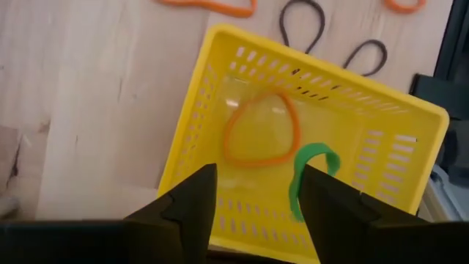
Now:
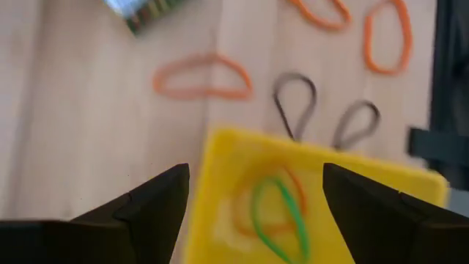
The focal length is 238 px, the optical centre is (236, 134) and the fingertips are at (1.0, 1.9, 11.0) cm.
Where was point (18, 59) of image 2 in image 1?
out of view
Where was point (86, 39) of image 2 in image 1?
out of view
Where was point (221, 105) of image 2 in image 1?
[222, 20]
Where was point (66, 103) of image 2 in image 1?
out of view
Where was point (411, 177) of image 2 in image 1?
[416, 108]
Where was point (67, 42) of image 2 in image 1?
out of view
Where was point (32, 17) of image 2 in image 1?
out of view
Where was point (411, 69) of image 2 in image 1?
[429, 9]
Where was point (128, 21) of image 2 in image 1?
out of view
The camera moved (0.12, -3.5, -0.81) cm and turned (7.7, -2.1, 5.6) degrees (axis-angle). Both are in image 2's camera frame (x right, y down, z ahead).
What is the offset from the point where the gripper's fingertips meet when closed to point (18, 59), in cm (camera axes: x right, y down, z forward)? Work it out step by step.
Match in image 1: out of view, so can't triangulate
Depth by eye ≈ 17.8 cm
Right of the camera ≈ -16.5 cm
Down from the camera ≈ -5.6 cm
From the fingertips = (right, down, depth) − fingertips = (-16.5, -5.6, 17.8) − (1.0, 1.9, 11.0) = (-17.5, -7.5, 6.8) cm
Would closing now pinch that exact spot? no
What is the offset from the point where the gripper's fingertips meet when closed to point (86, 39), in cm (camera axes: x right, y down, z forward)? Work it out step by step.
Match in image 1: out of view, so can't triangulate
Depth by eye ≈ 18.4 cm
Right of the camera = (x − centre x) × depth / focal length = (86 − 236) × 18.4 / 238 = -11.6 cm
Down from the camera = (y − centre y) × depth / focal length = (39 − 134) × 18.4 / 238 = -7.3 cm
From the fingertips = (right, down, depth) − fingertips = (-11.6, -7.3, 18.4) − (1.0, 1.9, 11.0) = (-12.6, -9.2, 7.4) cm
Would closing now pinch that exact spot? no
